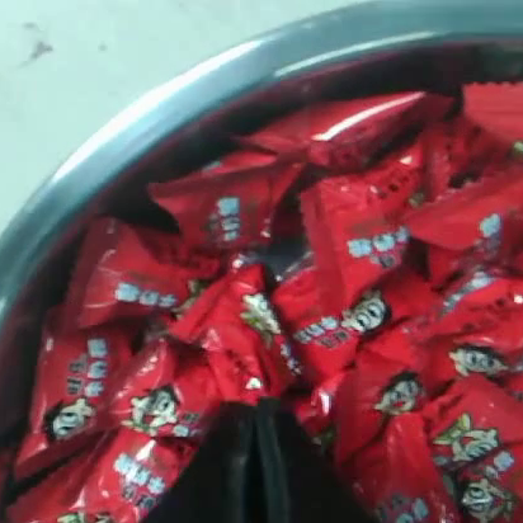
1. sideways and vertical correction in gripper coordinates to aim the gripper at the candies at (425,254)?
You'd move 3.8 cm to the right and 2.8 cm up.
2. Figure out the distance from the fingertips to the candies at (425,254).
Looks like 5.6 cm.
